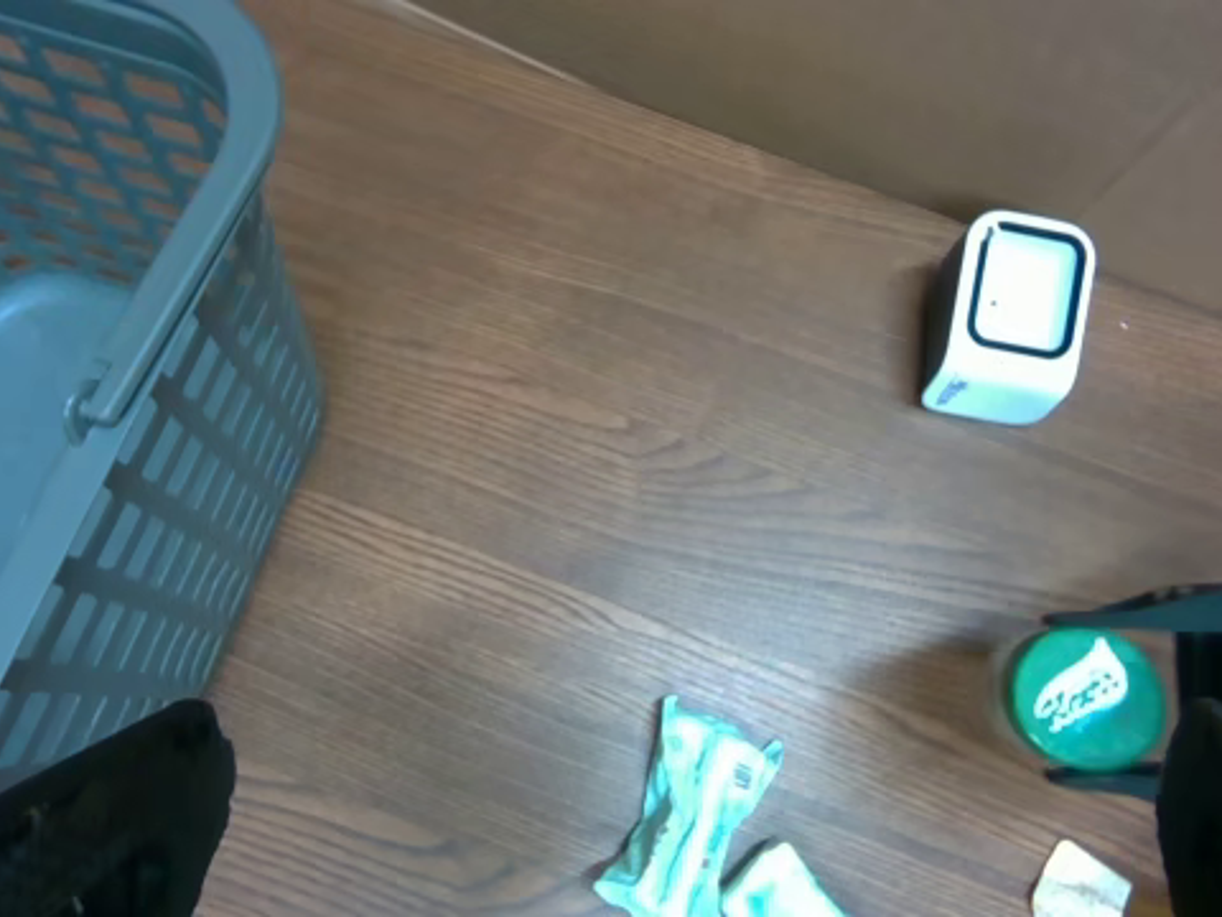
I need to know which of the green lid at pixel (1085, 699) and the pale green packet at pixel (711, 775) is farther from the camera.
the pale green packet
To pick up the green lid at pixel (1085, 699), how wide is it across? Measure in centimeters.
I'd put it at 7 cm.
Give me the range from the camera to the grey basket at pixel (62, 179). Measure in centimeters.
44 cm or so.
